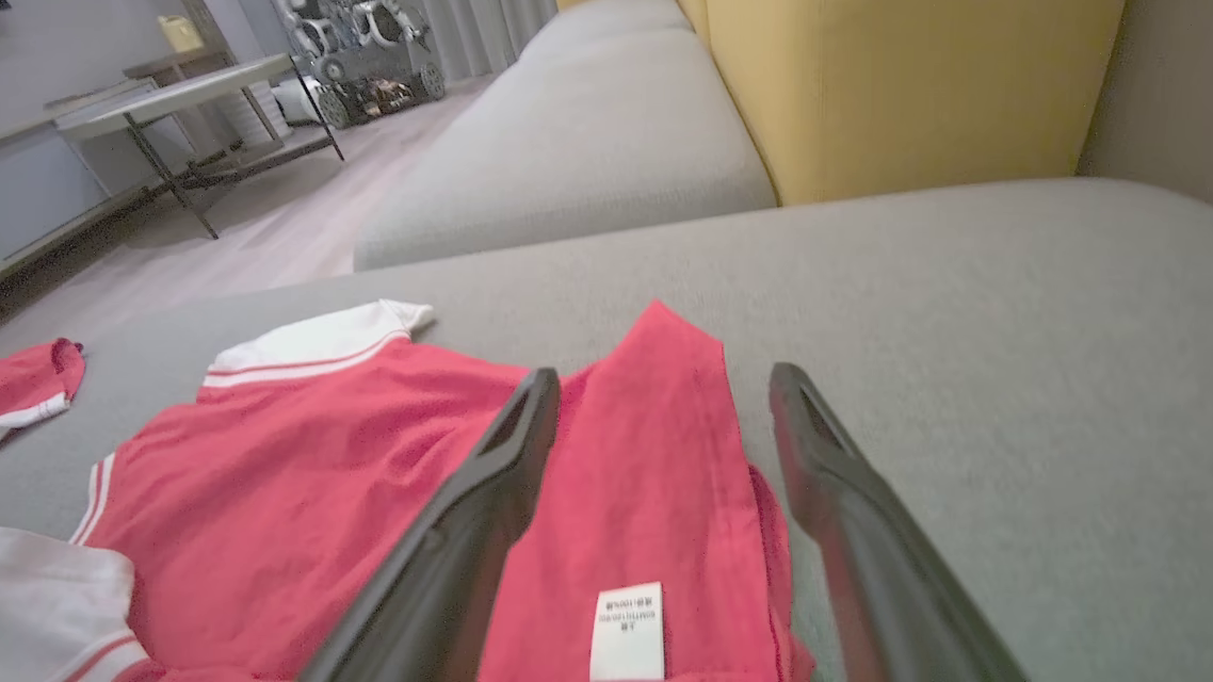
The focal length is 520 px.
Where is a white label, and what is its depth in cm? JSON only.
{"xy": [626, 643], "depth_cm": 18.8}
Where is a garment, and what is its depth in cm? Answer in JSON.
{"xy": [256, 502], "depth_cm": 26.2}
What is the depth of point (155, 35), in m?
2.610
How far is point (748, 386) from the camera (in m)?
0.278
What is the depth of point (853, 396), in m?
0.263
